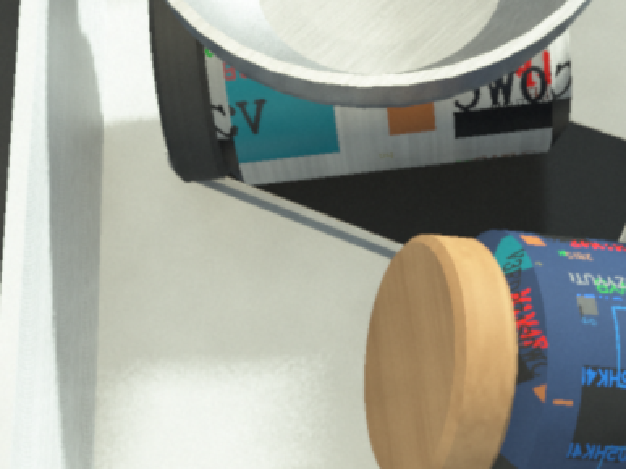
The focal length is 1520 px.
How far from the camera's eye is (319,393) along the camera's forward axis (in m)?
0.44

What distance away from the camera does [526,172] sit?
0.47 m

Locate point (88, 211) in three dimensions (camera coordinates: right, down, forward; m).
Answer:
(-0.065, -0.007, 0.440)

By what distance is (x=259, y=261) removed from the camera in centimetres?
46.2

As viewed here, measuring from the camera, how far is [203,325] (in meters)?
0.45

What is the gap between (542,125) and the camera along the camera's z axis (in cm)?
42.4

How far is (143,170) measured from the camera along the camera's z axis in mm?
482

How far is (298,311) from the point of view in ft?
1.48

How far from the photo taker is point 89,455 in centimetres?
41.5

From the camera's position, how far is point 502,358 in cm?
34.5
